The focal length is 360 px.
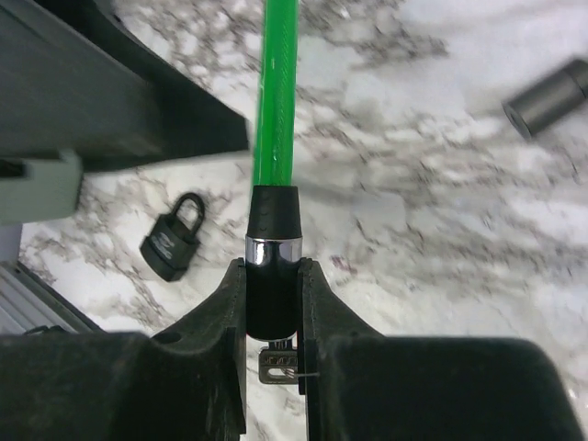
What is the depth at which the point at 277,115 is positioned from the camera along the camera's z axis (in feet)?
0.418

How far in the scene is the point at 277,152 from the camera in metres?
0.128

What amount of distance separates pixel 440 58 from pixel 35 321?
0.649 m

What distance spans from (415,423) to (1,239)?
0.764 metres

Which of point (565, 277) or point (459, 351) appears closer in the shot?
point (459, 351)

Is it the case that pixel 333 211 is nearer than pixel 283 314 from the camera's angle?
No

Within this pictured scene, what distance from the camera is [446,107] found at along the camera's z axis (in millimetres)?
248

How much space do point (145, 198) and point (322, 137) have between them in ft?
0.754

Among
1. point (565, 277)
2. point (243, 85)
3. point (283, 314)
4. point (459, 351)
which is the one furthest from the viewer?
point (243, 85)

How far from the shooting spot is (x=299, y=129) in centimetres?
30.7

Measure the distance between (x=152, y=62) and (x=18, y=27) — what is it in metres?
0.054

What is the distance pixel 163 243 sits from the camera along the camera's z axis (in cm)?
35.9

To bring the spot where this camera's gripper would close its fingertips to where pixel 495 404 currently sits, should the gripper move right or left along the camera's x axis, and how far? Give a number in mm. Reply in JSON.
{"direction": "right", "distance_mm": 22}

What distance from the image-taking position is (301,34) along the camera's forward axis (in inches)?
11.93

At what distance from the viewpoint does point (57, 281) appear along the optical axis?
1.695 feet

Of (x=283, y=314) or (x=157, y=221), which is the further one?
(x=157, y=221)

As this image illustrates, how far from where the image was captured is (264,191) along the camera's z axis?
0.128 meters

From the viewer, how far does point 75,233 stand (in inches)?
19.17

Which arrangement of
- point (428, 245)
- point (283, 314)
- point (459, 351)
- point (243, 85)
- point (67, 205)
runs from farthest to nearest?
point (67, 205) > point (243, 85) > point (428, 245) > point (283, 314) > point (459, 351)

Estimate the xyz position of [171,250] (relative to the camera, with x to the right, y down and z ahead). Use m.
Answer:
(-0.124, 0.027, 0.356)

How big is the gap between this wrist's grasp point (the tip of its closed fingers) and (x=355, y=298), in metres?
0.153

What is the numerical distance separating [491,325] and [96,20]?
0.275m

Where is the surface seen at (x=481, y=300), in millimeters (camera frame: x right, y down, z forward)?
(125, 53, 241)

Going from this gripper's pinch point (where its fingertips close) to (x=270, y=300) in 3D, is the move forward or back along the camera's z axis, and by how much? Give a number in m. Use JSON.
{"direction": "back", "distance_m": 0.023}

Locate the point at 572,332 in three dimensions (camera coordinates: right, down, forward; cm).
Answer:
(16.8, 6.6, 21.7)

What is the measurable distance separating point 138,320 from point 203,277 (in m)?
0.124

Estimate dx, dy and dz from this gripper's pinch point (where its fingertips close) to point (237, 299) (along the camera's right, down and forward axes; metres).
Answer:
(-0.011, 0.002, -0.048)
